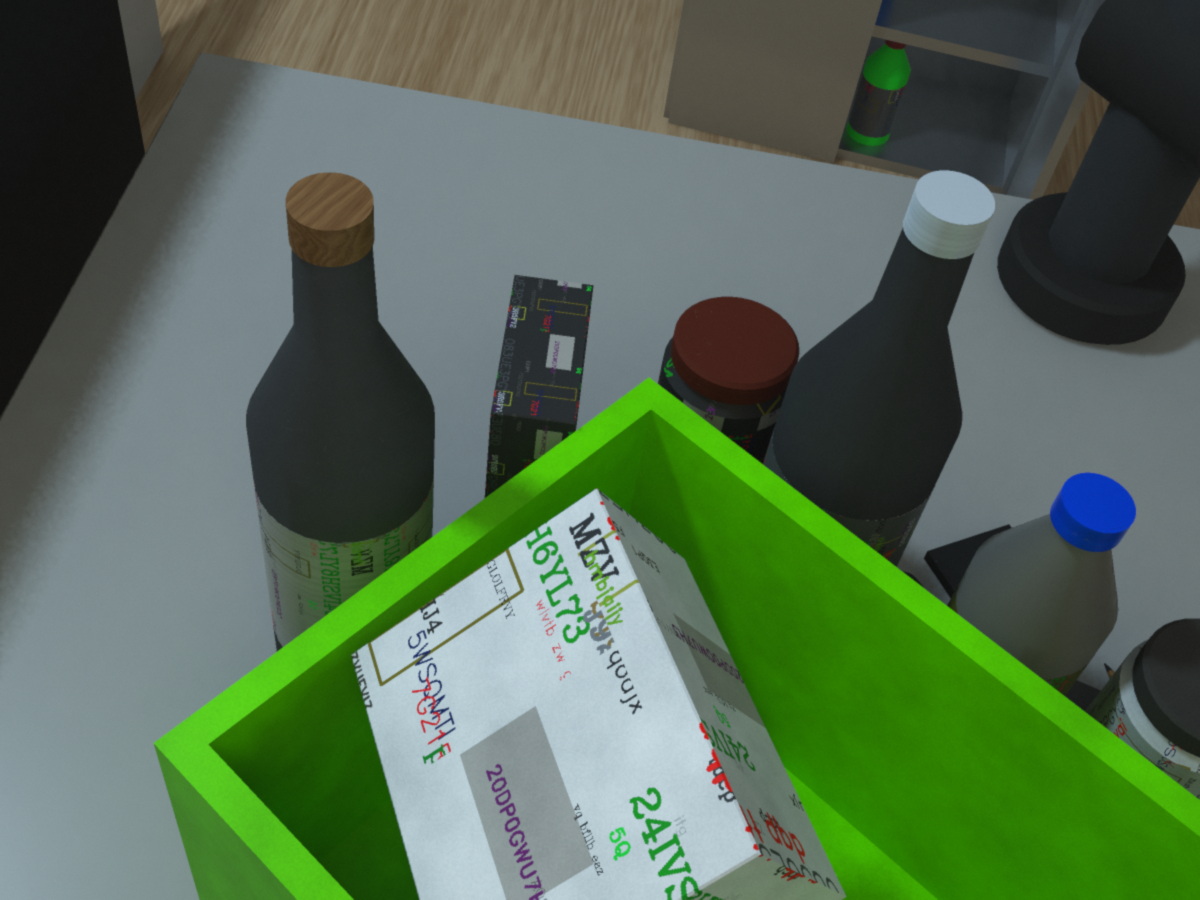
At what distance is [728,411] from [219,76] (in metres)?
0.525

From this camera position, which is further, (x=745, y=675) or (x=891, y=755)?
(x=745, y=675)

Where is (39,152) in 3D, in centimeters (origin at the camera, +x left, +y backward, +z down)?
(36.3, -92.4, -19.3)

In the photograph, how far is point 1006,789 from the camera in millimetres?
586

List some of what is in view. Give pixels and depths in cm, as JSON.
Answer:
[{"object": "box", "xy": [582, 732], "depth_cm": 47.1}]

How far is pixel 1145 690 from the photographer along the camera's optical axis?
23.42 inches

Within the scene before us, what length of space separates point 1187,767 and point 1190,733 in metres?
0.020

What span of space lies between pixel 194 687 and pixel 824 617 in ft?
1.027

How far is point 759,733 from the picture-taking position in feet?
1.660

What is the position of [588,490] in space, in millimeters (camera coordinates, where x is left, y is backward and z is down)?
(5, -622, 18)

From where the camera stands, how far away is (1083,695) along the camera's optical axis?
752 mm

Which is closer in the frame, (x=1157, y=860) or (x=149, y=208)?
(x=1157, y=860)

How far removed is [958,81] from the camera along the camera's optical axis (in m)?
2.242

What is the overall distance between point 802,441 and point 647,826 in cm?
21.4

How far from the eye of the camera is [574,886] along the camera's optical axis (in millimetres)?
448

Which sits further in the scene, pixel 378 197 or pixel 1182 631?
pixel 378 197

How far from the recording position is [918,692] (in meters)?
0.593

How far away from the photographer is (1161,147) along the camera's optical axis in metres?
0.827
